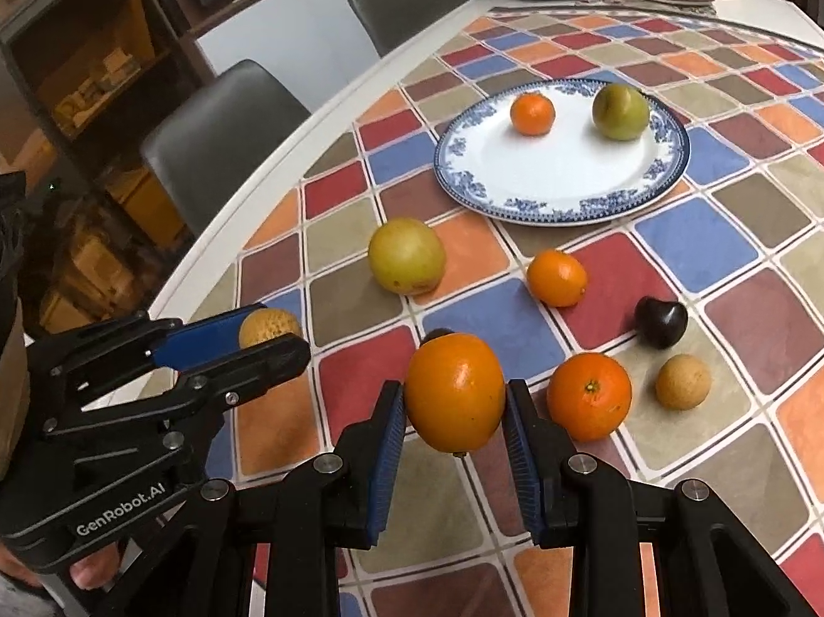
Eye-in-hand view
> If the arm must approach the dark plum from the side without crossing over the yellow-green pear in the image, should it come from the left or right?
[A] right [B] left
A
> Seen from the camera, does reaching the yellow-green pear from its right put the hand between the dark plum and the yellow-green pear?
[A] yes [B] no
A
